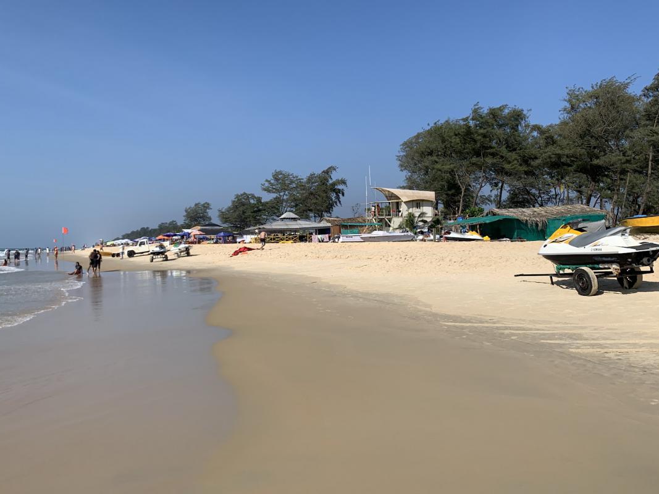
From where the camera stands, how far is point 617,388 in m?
4.13

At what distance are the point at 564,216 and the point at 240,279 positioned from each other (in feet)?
91.7

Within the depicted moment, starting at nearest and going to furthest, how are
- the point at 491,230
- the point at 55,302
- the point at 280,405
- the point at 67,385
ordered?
the point at 280,405 < the point at 67,385 < the point at 55,302 < the point at 491,230

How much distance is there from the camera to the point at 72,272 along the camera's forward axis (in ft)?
90.3

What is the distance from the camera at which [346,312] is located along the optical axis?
9.06m

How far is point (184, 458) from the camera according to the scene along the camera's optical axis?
10.1ft

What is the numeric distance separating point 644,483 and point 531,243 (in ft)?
77.1

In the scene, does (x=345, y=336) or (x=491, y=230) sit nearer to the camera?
(x=345, y=336)

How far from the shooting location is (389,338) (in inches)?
260

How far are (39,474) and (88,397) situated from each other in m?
1.63

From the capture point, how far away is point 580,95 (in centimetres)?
4295

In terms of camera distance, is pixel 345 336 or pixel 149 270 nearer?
pixel 345 336

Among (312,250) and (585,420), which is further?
(312,250)

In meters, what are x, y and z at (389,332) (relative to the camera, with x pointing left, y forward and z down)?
(-1.03, 6.99, 1.48)

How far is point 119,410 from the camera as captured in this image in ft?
13.2

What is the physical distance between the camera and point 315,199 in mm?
71927

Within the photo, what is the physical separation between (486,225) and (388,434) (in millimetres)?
35188

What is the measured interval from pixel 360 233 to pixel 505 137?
20116 millimetres

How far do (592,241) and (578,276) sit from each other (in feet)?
3.04

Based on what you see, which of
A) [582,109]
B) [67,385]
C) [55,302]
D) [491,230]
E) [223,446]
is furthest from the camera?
[582,109]

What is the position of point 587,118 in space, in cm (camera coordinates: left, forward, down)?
(-2561, 4041, -1281)

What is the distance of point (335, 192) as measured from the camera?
73761 mm

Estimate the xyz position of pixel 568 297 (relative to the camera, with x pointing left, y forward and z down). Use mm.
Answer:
(-5301, 9008, 1134)
